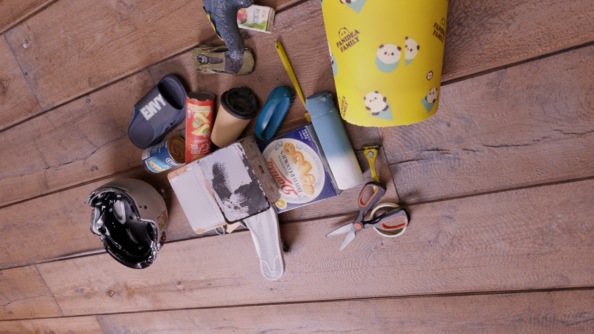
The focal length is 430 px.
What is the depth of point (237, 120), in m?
0.972
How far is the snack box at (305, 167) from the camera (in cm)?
102.4
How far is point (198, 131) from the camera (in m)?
1.042
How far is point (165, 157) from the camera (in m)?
1.107
